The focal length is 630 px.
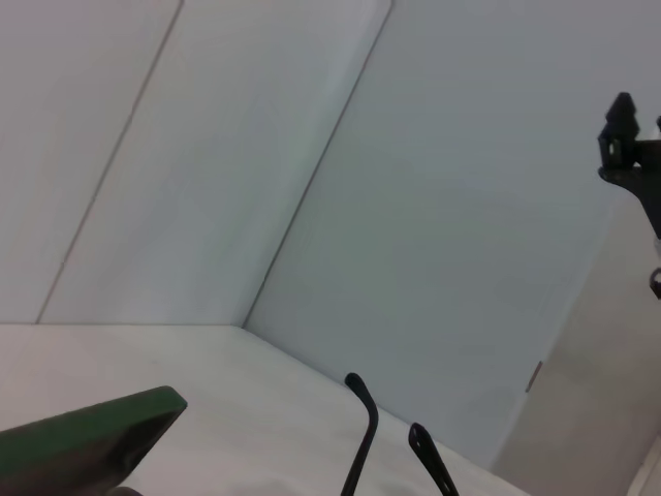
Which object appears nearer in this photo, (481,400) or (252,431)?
(252,431)

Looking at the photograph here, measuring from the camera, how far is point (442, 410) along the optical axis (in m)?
0.811

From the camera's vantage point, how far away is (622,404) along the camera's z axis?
1.643 metres

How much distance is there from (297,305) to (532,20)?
48.4 centimetres

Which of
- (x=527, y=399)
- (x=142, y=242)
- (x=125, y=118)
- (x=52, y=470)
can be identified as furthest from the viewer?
(x=527, y=399)

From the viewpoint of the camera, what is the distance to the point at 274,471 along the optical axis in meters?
0.496

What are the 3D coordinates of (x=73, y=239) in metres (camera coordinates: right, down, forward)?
(-0.216, -0.011, 0.547)

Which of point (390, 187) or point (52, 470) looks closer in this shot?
point (52, 470)

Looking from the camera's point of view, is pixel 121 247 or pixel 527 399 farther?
pixel 527 399

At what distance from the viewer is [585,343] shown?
5.447ft

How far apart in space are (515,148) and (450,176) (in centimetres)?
8.7

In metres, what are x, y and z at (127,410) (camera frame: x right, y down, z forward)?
(-0.091, 0.074, 0.293)

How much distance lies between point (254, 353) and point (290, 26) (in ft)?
1.286

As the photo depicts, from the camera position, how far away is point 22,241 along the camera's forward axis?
501 millimetres

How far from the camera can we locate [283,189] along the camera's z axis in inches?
32.53

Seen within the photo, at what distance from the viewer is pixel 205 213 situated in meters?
0.696

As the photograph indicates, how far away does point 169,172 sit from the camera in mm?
613

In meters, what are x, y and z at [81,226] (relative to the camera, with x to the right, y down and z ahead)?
(-0.210, -0.021, 0.548)

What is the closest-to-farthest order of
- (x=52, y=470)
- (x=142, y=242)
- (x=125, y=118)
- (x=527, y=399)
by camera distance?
(x=52, y=470) < (x=125, y=118) < (x=142, y=242) < (x=527, y=399)

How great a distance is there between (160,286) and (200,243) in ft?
0.220

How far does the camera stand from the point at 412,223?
2.753 feet

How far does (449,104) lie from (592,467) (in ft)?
3.833

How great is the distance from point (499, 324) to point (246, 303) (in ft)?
1.117
